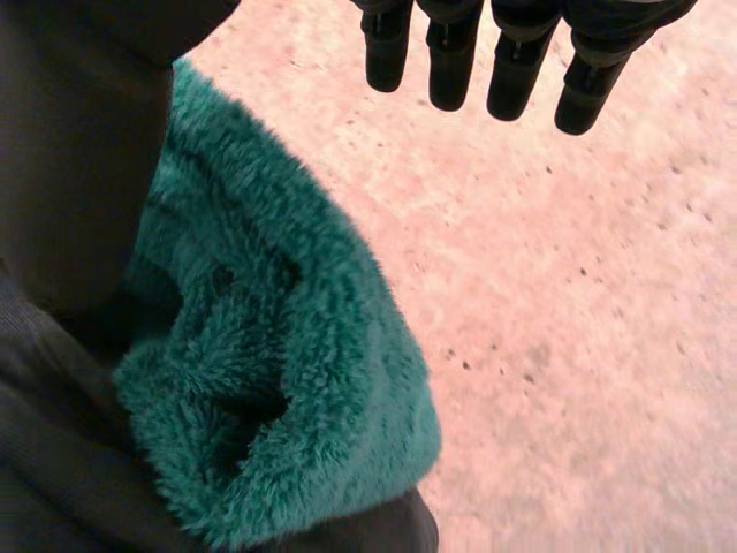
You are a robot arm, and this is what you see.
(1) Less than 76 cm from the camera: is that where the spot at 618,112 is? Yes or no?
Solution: Yes
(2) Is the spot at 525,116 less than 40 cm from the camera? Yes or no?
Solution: No
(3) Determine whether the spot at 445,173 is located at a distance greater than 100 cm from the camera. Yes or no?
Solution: No
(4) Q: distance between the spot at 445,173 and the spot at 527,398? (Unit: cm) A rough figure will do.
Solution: 29
